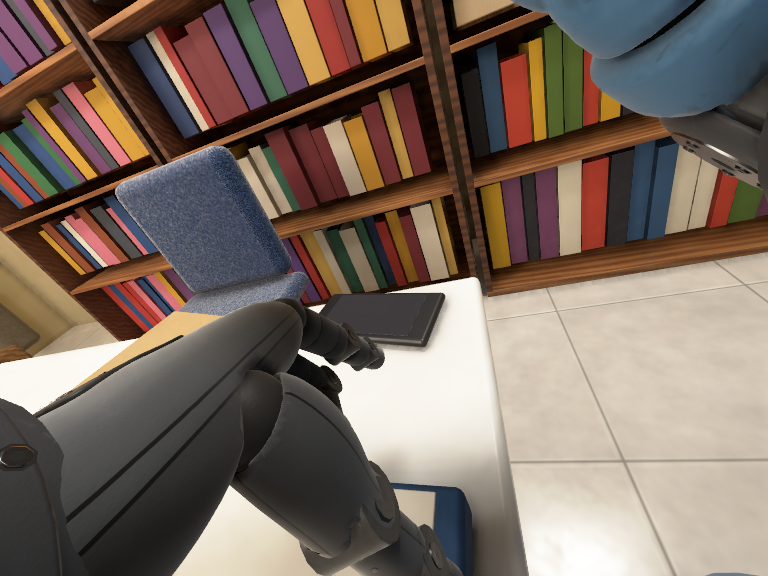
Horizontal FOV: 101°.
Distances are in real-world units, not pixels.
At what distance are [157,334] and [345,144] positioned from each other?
1085 millimetres

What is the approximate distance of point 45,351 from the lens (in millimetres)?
2946

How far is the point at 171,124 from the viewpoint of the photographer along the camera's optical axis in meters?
1.397

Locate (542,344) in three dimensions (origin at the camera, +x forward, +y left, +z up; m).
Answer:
(1.222, -0.611, -0.218)

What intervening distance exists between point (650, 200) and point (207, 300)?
1811 millimetres

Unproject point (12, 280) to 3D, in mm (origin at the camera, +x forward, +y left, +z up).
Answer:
(2909, 3409, 69)

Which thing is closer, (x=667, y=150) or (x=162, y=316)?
(x=667, y=150)

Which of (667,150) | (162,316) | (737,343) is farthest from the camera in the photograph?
(162,316)

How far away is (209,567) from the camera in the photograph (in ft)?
0.593

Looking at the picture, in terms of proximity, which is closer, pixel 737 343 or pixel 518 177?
pixel 737 343

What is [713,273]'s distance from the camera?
123.1cm

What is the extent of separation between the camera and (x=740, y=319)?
1049mm

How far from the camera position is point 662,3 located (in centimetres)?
11.6

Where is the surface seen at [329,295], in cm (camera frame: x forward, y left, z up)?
(186.6, 32.1, -4.4)

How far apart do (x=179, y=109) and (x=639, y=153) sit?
186.8cm

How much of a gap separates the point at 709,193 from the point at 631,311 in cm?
57.8

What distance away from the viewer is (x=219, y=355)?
78 millimetres

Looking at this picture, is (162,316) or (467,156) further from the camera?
(162,316)

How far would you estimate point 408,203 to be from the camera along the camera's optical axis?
52.19 inches

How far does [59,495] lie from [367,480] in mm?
67

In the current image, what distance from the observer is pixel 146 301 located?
6.939ft

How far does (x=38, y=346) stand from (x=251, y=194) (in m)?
3.571

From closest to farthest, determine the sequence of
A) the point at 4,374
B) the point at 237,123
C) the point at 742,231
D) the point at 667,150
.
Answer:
the point at 4,374 < the point at 667,150 < the point at 742,231 < the point at 237,123
